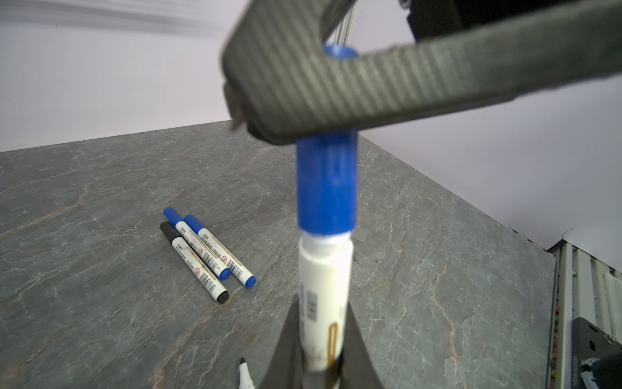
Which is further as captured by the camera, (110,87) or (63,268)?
(110,87)

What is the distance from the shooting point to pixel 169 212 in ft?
1.016

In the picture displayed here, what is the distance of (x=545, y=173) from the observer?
45.7cm

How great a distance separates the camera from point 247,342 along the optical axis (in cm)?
22.5

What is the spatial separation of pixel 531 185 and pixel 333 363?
24.50 inches

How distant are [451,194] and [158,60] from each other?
2.245 ft

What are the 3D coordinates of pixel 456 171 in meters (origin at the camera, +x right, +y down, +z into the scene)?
(0.358, -0.046, 0.556)

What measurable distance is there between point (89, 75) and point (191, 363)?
472mm

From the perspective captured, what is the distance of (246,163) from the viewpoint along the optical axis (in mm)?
450

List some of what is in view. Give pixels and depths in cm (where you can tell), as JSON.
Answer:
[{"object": "white marker pen", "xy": [324, 280]}, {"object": "blue cap", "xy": [326, 185]}, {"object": "grey table", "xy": [101, 202], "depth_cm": 31.2}]

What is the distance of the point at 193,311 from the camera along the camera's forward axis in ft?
0.774

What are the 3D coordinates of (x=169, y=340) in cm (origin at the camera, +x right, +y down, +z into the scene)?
(-14.2, 13.6, 21.4)

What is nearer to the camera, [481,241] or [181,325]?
[181,325]

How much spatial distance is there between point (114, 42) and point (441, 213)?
0.682 metres

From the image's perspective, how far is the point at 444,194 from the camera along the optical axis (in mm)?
511

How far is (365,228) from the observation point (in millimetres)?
380

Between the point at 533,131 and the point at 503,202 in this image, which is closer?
the point at 533,131

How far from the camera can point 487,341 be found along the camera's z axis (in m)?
0.275
